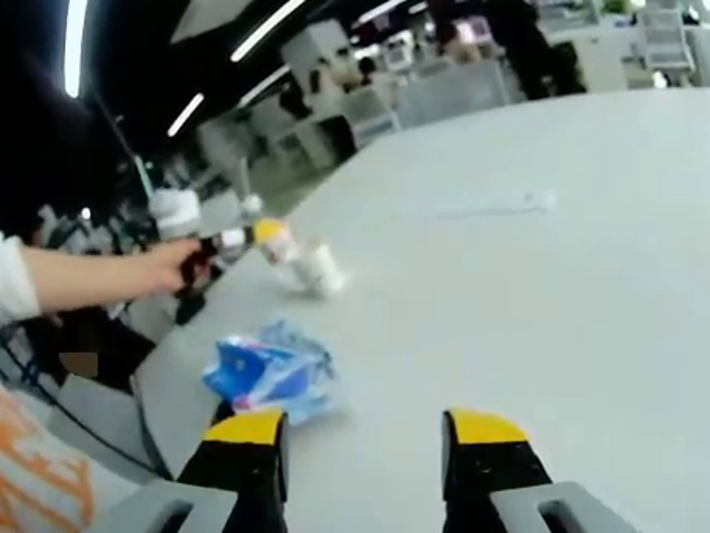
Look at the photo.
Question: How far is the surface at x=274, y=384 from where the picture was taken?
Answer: 325 mm.

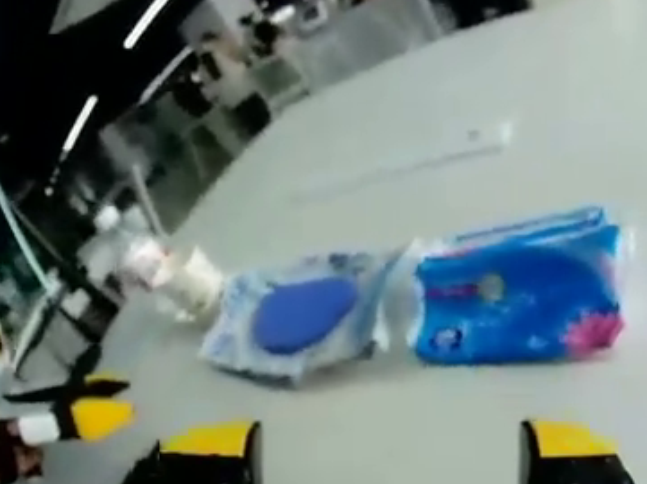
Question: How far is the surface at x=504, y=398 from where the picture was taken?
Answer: 172 mm.

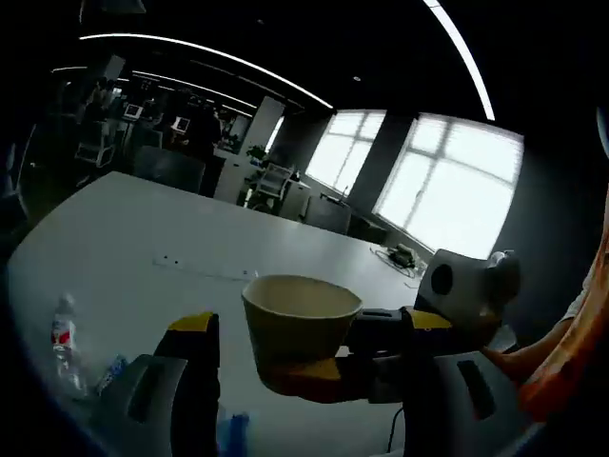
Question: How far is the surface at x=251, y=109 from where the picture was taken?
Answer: 5233 mm.

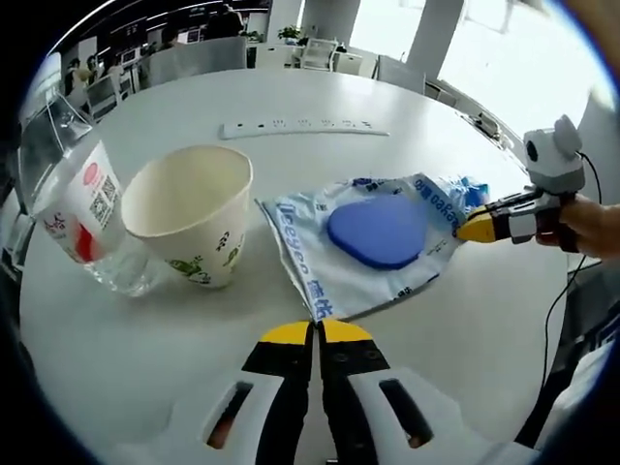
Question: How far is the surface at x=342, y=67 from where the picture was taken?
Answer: 2360 mm.

